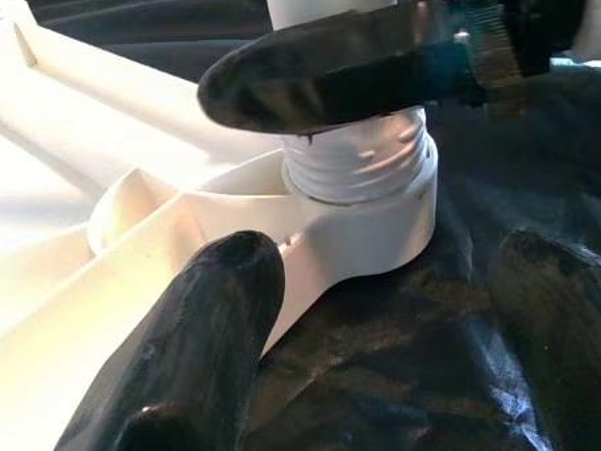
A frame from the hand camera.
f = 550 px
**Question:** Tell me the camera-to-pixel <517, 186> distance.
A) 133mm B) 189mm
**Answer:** B) 189mm

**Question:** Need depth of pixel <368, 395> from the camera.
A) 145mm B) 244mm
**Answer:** A) 145mm

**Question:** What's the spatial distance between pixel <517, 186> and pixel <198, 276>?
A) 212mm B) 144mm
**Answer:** B) 144mm

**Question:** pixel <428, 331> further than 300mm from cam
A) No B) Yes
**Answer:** A) No

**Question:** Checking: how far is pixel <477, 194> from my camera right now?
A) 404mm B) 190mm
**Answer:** B) 190mm

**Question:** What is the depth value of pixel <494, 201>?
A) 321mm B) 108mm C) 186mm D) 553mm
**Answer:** C) 186mm

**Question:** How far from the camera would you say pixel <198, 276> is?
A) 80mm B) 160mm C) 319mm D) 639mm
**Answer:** A) 80mm

